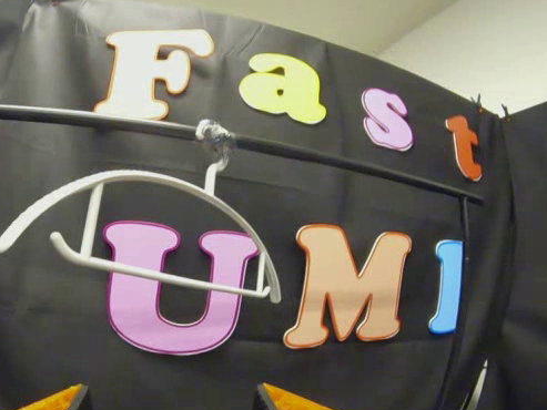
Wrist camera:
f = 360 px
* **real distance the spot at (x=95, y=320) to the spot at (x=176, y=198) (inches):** 12
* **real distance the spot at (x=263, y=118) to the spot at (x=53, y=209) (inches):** 20
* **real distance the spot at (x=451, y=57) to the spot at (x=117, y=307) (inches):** 77
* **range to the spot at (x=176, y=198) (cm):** 66
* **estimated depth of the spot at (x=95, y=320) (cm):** 53
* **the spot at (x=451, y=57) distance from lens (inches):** 62
